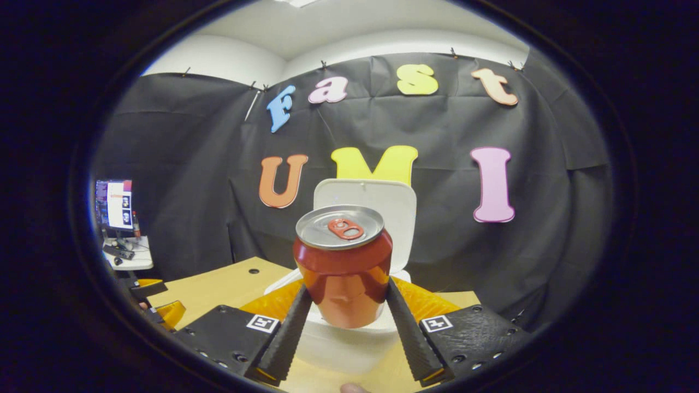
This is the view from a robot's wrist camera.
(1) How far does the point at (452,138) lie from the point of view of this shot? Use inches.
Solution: 20.7 inches
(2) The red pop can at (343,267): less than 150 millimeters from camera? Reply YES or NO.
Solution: YES
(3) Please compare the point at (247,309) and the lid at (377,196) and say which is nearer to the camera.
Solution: the point at (247,309)
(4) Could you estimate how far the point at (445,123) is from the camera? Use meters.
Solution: 0.533 meters
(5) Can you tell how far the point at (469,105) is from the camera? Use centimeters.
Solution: 46.9 centimeters
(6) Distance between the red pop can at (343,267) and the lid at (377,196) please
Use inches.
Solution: 9.1 inches
